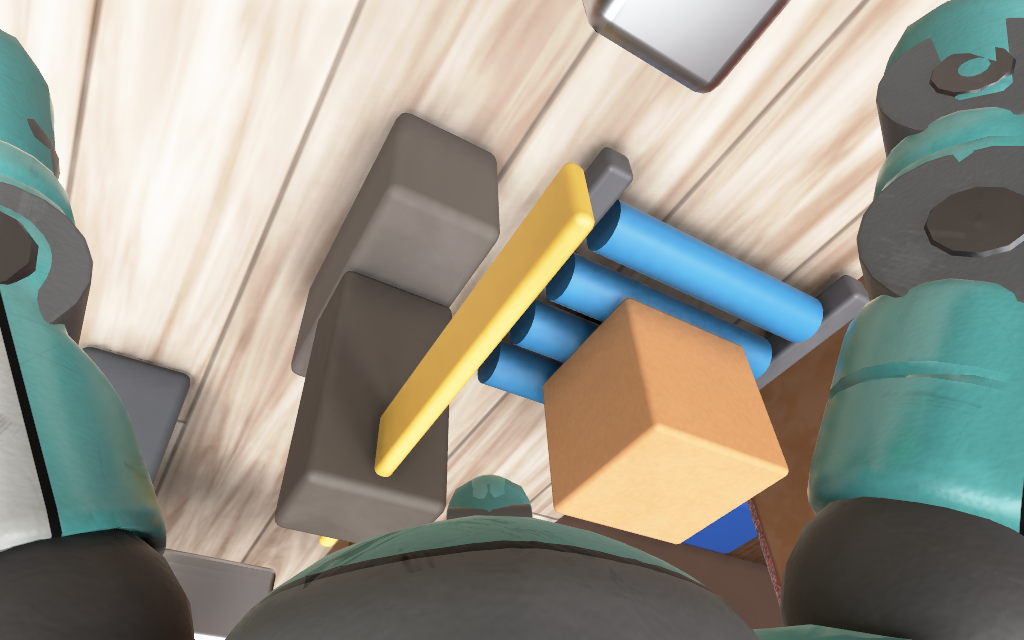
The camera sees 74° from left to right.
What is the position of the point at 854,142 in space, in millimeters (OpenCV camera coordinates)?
(259, -134, 512)

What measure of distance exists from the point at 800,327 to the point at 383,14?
1.358 feet

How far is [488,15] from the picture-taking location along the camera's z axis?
1.424 ft

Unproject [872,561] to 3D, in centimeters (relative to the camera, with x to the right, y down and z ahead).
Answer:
(3.0, 2.0, 5.6)

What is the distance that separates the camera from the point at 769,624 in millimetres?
2530

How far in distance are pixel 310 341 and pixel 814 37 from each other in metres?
0.41

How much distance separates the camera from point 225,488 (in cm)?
82.2

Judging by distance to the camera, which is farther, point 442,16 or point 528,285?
point 442,16

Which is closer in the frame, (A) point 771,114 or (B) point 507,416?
(A) point 771,114

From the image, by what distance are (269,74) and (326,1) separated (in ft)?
0.22

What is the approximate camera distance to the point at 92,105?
467mm

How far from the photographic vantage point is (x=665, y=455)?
47.7cm

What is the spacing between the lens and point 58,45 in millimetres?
437

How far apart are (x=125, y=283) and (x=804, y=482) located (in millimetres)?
717

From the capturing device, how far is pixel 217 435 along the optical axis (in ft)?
2.44

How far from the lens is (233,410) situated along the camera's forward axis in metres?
0.71

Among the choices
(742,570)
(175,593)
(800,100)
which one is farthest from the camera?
(742,570)

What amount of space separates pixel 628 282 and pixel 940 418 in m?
0.51

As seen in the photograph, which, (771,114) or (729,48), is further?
(771,114)

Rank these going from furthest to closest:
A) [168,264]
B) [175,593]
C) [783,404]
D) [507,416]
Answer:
[783,404] → [507,416] → [168,264] → [175,593]

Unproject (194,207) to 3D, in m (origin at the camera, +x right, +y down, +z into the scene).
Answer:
(-0.248, -0.088, 0.530)

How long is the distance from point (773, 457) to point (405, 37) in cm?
39.4

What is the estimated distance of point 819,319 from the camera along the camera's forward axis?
0.58m
